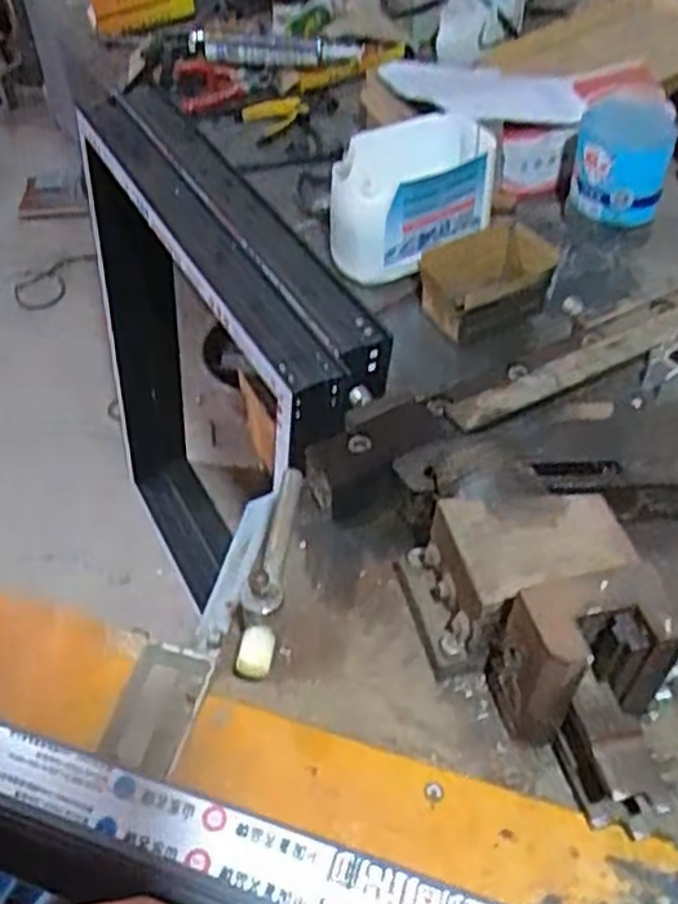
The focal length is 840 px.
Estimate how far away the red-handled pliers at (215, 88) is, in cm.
149.3
